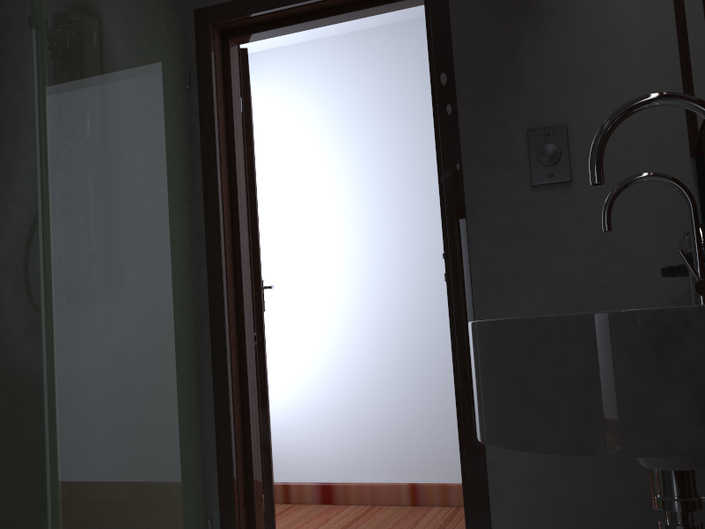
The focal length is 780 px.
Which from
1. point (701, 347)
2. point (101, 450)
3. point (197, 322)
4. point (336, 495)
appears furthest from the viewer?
point (336, 495)

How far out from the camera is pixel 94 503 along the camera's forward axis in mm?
1976

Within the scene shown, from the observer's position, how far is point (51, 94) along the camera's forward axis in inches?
77.4

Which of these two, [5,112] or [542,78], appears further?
[542,78]

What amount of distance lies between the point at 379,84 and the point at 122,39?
1998 mm

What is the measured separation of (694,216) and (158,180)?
1524 millimetres

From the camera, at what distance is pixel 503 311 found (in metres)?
2.24

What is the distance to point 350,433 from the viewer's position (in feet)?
13.2

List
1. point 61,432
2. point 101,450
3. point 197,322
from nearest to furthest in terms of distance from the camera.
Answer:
point 61,432, point 101,450, point 197,322

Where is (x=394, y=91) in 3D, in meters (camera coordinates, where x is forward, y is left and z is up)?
(4.06, -0.22, 0.90)

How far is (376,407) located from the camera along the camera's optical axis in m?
3.99

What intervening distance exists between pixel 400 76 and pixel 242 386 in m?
2.12

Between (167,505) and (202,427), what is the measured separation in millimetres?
302

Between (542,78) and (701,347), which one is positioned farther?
(542,78)

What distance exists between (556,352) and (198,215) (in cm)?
184

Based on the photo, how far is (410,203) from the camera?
400 cm

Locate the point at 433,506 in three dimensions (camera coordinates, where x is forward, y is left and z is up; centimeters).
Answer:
(384, -40, -119)

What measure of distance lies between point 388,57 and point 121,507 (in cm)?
278

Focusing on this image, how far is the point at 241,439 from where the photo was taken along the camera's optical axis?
2550 millimetres

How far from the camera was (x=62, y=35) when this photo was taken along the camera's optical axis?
6.66 feet

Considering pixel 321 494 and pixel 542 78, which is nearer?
pixel 542 78

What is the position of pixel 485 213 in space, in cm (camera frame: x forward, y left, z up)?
(228, -38, 15)

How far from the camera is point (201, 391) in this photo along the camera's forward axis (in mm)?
2528
